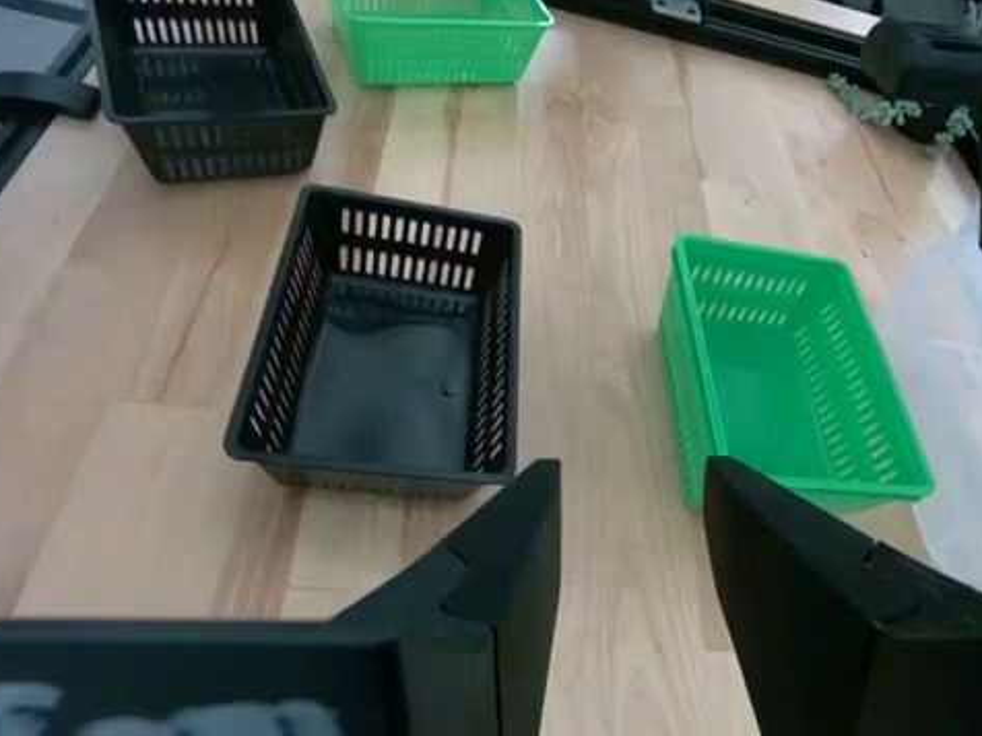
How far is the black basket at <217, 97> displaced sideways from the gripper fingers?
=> left: 24 cm
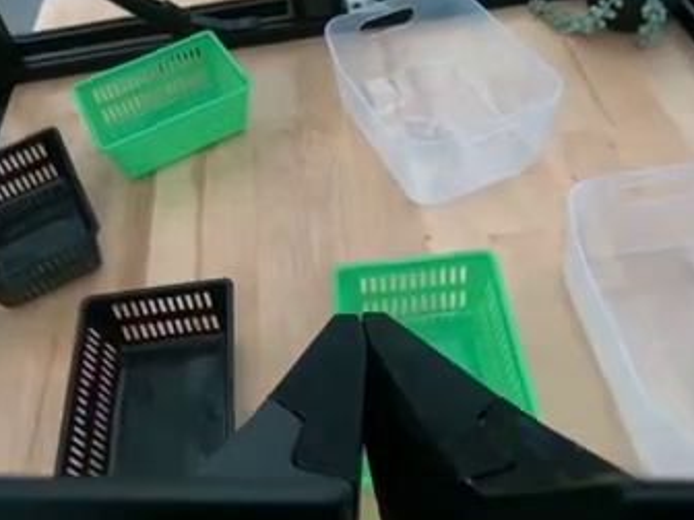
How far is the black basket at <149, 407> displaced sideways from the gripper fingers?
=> left: 11 cm
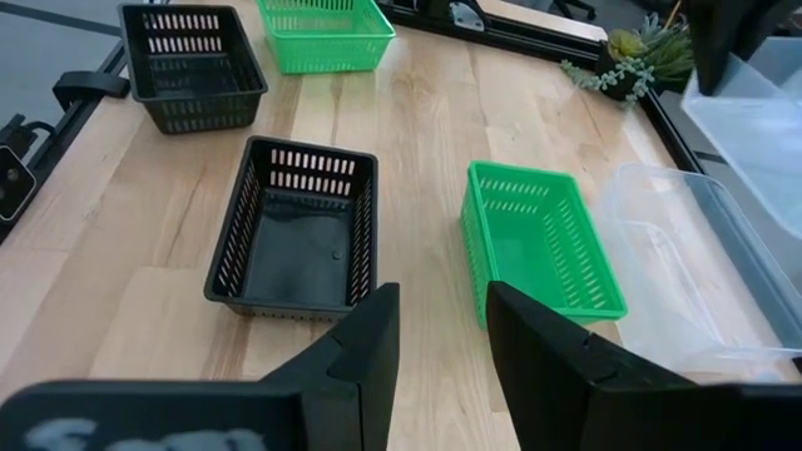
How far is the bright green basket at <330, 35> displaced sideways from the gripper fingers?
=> left: 9 cm
